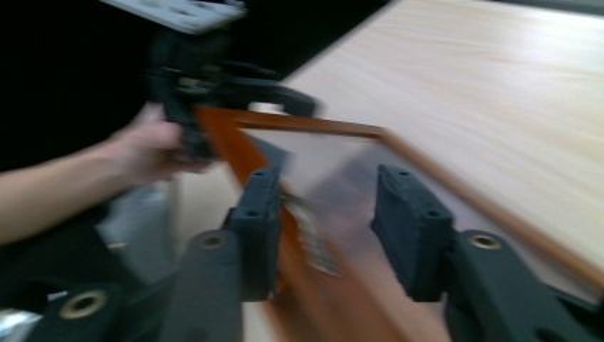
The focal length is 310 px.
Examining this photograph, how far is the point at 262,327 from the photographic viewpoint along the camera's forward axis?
308mm

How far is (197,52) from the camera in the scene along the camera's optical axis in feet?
0.785

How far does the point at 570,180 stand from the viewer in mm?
281

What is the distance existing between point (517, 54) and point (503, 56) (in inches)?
0.61

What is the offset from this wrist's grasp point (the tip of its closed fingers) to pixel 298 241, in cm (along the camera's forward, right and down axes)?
(2.7, -1.0, 2.5)

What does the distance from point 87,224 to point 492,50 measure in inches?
23.18

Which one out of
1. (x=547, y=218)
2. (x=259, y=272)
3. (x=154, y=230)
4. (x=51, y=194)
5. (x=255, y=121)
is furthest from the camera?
(x=154, y=230)

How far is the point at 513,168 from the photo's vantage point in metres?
0.308

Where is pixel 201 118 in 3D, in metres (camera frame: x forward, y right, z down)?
(0.219, -0.071, -0.037)

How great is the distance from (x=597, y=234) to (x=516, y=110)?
15.5 cm

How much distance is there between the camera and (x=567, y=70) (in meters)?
0.354

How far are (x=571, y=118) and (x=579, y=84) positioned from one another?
0.052 metres

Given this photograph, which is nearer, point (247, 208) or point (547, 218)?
point (247, 208)

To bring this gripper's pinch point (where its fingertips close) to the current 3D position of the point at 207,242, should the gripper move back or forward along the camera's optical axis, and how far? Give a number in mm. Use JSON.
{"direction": "back", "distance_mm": 43}

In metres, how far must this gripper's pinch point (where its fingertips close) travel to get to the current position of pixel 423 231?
0.045

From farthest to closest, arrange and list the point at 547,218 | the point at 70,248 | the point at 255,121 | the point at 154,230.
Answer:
1. the point at 154,230
2. the point at 70,248
3. the point at 547,218
4. the point at 255,121

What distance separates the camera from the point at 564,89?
0.340 meters

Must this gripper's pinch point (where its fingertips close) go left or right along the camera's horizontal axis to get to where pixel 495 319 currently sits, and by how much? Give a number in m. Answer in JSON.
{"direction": "right", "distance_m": 0.024}

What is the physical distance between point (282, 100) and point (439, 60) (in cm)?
29.2

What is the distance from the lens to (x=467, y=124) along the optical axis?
362 mm

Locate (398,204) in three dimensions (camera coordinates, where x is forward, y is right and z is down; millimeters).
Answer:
(85, 27, 9)

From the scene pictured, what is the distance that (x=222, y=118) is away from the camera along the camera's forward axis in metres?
0.224

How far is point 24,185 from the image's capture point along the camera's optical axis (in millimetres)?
338

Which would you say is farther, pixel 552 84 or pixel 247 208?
pixel 552 84

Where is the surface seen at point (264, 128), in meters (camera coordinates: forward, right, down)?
(0.237, -0.028, -0.032)

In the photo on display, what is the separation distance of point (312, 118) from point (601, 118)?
28.7cm

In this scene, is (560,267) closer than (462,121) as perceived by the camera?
Yes
